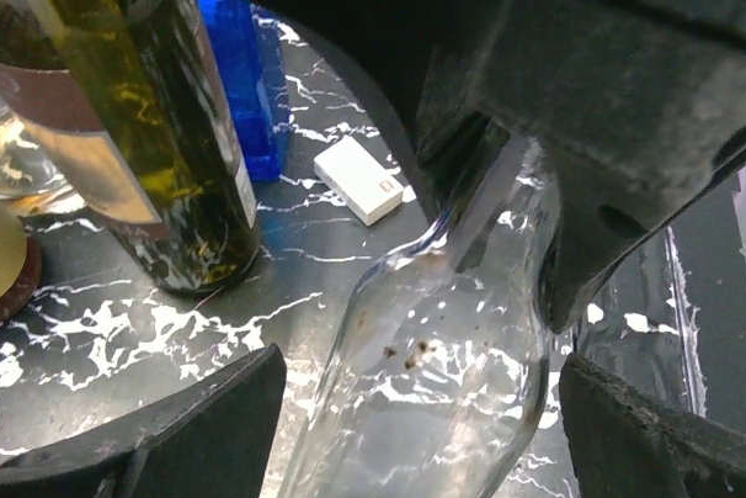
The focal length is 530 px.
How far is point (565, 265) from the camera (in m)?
0.110
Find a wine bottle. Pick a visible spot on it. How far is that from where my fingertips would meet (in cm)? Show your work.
Where the fingertips would meet: at (417, 364), depth ≈ 14.9 cm
Wine bottle: at (100, 68), depth ≈ 16.3 cm
Forward = object depth - fingertip depth = 16.3 - 14.9 = 1.4 cm
Right of the fingertips ≈ -9.8 cm
Down from the fingertips ≈ -9.0 cm
Straight-line distance = sqrt(forward^2 + right^2 + down^2) = sqrt(1.4^2 + (-9.8)^2 + (-9.0)^2) = 13.4 cm
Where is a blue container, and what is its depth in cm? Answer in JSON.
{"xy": [241, 25], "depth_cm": 24.9}
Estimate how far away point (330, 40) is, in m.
0.080
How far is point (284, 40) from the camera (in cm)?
39.9
